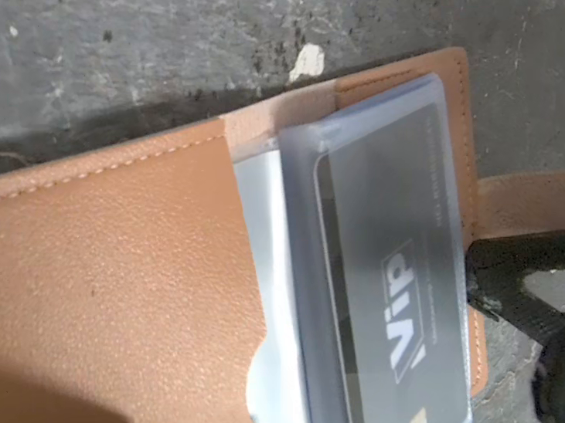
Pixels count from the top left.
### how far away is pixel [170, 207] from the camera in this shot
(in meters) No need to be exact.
I'd estimate 0.10 meters.

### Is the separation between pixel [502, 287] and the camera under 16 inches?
yes

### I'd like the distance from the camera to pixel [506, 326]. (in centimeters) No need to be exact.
Close to 22 centimeters.

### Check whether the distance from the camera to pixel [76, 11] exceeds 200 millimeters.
no

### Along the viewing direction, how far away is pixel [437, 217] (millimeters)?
153 millimeters, roughly.

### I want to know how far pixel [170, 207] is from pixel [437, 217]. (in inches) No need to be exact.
That's roughly 3 inches.

